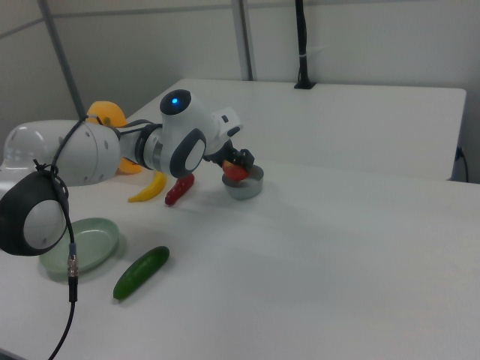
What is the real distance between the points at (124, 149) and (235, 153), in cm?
29.2
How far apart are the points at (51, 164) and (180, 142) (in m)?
0.31
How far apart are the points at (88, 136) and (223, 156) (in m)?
0.43
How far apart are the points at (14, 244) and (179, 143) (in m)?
0.41
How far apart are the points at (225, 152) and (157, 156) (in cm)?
20.6
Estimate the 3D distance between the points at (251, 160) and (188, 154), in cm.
26.5
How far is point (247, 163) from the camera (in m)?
1.15
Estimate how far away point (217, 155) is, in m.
1.09
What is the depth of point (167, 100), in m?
0.94
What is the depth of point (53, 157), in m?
0.67
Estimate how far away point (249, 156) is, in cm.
114.2
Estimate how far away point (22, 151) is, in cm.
65.7
